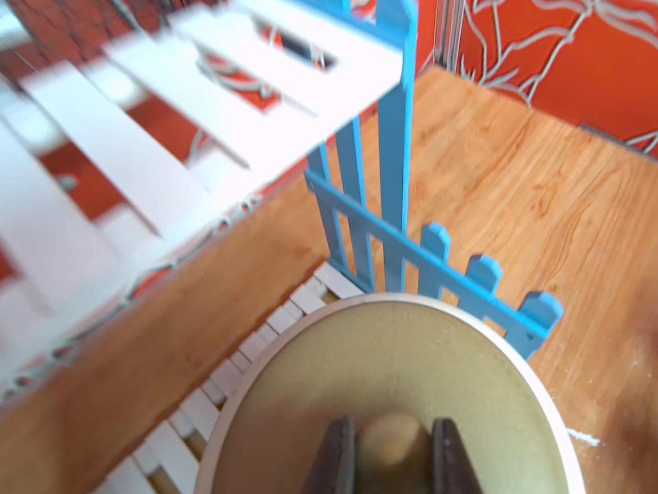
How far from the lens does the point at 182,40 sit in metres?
0.188

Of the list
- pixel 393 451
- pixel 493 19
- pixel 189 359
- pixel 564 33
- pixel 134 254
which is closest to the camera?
pixel 393 451

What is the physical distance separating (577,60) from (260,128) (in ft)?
1.952

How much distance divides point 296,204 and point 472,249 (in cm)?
22.4

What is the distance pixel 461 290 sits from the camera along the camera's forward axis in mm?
249

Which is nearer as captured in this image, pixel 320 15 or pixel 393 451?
pixel 393 451

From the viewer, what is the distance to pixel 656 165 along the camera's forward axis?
45.1 cm

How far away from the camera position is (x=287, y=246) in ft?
1.497

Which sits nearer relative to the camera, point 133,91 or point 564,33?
point 133,91

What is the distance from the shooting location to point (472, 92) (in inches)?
22.62

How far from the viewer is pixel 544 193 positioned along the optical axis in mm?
448

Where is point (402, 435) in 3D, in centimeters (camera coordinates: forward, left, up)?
(8.0, -1.6, -3.7)

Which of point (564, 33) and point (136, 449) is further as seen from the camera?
point (564, 33)

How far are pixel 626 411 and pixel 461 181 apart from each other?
0.950ft

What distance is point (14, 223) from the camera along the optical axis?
12.9cm

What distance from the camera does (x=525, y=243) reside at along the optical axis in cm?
41.4

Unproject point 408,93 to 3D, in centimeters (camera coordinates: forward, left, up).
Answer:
(18.2, -4.1, 7.2)

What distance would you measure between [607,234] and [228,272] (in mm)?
443

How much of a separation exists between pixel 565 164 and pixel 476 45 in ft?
0.925

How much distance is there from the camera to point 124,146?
14.6 centimetres

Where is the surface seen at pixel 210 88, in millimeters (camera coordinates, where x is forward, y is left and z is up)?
(163, 47, 62)

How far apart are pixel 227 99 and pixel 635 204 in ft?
1.644

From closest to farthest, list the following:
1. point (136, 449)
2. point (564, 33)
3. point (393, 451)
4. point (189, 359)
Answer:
point (393, 451) < point (136, 449) < point (189, 359) < point (564, 33)
